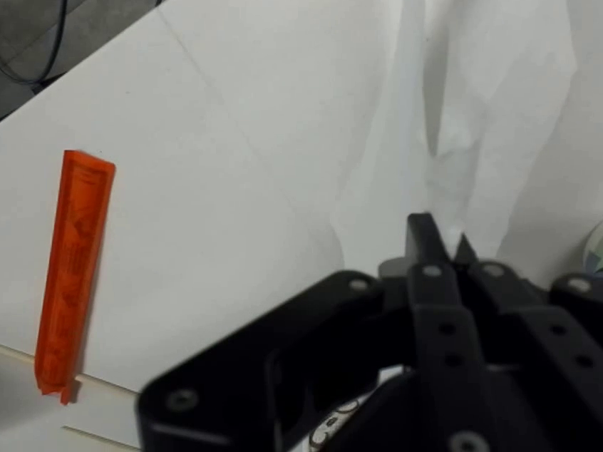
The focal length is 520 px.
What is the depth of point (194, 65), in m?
0.27
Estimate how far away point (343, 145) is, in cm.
27.5
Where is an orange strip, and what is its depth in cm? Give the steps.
Position in the image: (76, 274)
Edge pixels: (47, 274), (96, 281)
Apparent size = √((96 − 47)² + (281 − 274)²) = 49 px
Real size ≈ 3.1 cm
Depth = focal length × real size ÷ apparent size = 520 × 3.1 ÷ 49 = 32.9 cm
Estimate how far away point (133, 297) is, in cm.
34.9
